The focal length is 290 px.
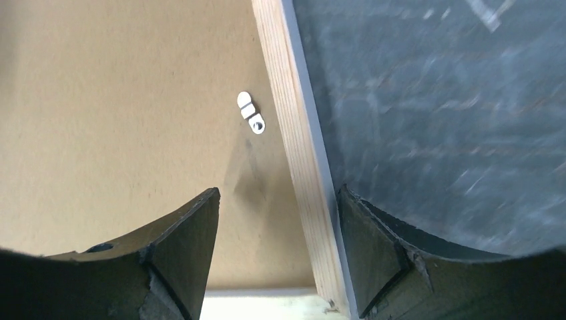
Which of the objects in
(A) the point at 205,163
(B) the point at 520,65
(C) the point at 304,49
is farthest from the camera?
(A) the point at 205,163

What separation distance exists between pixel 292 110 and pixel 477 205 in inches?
3.83

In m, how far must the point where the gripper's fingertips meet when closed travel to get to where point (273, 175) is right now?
0.013

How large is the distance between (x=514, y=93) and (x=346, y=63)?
7.4cm

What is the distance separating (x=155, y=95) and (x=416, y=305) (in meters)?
0.173

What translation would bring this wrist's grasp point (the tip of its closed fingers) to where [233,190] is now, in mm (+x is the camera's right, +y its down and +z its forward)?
(-26, 0, 18)

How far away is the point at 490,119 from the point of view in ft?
0.416

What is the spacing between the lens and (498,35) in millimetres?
122

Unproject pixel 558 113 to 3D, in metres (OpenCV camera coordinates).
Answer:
(0.115, -0.020, 0.118)

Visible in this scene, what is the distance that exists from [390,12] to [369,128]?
2.17 inches

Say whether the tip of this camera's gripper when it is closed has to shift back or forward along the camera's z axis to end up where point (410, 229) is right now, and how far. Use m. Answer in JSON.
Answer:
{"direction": "back", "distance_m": 0.060}

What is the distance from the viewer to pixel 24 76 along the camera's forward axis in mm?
213

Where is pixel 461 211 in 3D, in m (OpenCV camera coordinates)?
(0.085, 0.024, 0.135)

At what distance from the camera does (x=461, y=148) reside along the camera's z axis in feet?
0.433

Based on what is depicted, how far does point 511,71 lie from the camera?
122 mm

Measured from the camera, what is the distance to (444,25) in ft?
0.421

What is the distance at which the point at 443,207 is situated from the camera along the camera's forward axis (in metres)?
0.137

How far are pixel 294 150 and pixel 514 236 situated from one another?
4.24 inches

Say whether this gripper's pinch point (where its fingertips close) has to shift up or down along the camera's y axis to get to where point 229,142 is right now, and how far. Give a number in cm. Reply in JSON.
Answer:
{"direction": "up", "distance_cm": 2.7}

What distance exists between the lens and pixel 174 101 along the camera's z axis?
0.173 meters

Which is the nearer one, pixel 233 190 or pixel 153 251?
pixel 153 251

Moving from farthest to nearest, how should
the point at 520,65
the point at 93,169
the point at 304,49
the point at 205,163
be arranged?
the point at 93,169 → the point at 205,163 → the point at 304,49 → the point at 520,65

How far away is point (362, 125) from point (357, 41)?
41 mm

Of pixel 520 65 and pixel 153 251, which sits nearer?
pixel 153 251

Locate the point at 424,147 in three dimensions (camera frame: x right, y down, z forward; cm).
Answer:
(6.8, -0.6, 13.7)

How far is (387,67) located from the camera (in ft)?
0.455

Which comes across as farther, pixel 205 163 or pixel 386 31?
pixel 205 163
